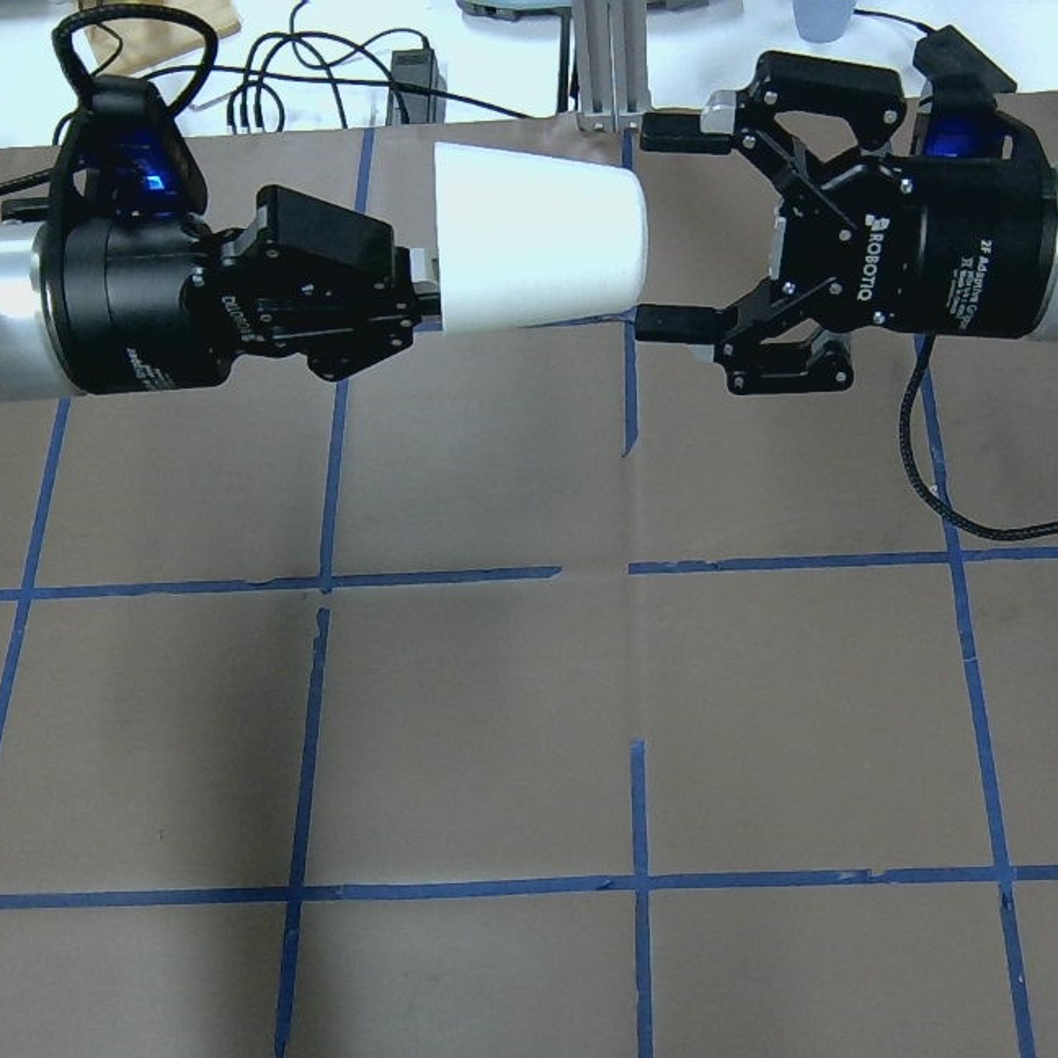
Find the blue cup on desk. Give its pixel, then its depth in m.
(820, 22), 1.188 m
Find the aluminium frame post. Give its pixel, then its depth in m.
(611, 35), 0.970 m
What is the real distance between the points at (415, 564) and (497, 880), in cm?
25.8
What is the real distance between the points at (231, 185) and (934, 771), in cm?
82.5
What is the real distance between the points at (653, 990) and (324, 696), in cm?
32.2
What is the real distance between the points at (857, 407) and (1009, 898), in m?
0.400
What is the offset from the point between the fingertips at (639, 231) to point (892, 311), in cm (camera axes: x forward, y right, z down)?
-1.2, 10.9, 3.8
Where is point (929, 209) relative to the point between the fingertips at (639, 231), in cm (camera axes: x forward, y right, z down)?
-4.3, 11.7, 0.5
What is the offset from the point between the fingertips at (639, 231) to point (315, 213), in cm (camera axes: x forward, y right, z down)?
-4.6, -13.1, 0.7
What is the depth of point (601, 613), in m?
0.869
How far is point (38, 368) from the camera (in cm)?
47.8
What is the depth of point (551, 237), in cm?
45.3
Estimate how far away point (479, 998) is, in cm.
76.1
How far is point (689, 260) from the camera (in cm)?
100.2
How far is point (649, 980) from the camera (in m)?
0.762
